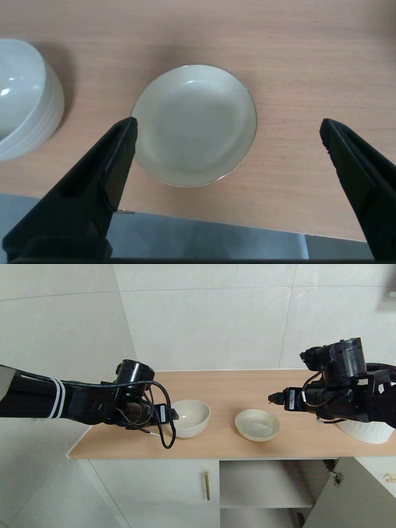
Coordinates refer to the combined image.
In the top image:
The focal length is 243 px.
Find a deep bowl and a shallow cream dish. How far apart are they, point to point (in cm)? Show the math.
Deep bowl: pixel (11, 94), depth ≈ 34.8 cm
Shallow cream dish: pixel (195, 125), depth ≈ 31.2 cm
Difference across the image ≈ 27.3 cm
Depth difference = 34.8 - 31.2 = 3.6 cm
Total distance = √(difference across the image² + depth difference²) = √(27.3² + 3.6²) = 27.5 cm
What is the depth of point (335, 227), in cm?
25.2
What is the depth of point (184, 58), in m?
0.35
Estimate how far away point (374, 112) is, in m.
0.28
